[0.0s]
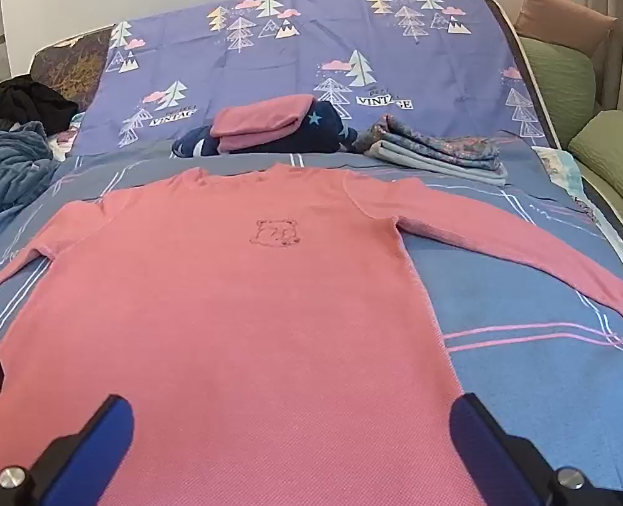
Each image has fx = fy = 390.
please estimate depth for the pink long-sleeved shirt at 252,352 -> Around 25.5 centimetres.
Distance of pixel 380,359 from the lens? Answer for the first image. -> Roughly 24.8 centimetres.
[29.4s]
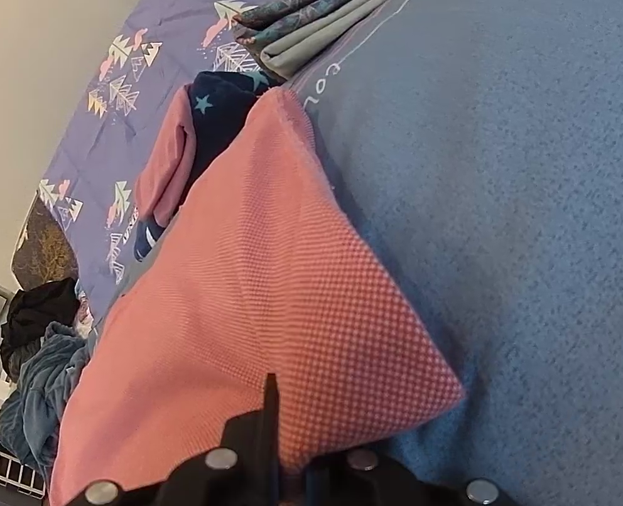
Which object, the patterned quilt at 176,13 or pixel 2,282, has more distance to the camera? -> Looks like pixel 2,282.
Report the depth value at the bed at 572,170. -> Roughly 8.1 centimetres.
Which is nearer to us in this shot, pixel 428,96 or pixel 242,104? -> Pixel 428,96 is closest.
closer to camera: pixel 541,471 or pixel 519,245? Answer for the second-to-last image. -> pixel 541,471
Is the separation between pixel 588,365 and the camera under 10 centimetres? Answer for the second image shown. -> yes
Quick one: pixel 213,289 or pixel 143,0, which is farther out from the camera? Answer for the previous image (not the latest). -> Pixel 143,0 is further away.
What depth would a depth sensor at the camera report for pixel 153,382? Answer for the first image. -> Roughly 22.9 centimetres.
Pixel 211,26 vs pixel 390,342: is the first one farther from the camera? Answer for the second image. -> yes
